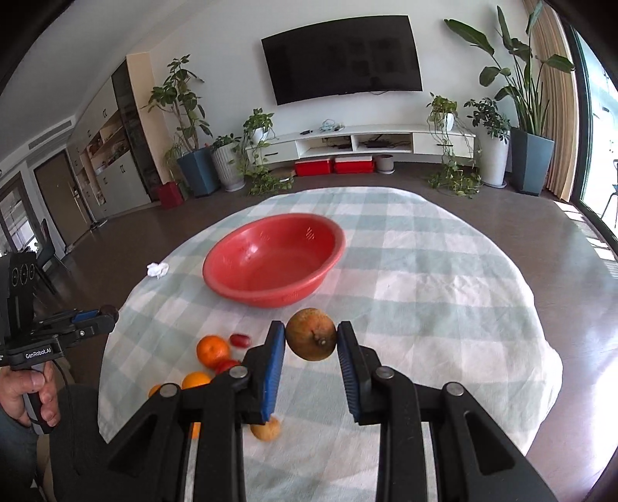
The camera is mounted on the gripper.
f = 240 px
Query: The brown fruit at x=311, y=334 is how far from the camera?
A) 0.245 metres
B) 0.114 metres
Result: B)
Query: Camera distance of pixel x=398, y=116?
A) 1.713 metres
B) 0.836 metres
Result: A)
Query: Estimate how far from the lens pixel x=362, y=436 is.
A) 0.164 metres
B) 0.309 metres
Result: A)
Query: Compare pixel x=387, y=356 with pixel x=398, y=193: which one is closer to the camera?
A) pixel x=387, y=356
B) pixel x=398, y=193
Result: A)
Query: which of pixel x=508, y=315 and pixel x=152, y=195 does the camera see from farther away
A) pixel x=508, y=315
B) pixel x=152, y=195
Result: B)
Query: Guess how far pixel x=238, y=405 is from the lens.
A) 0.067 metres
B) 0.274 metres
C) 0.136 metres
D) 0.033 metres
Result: A)
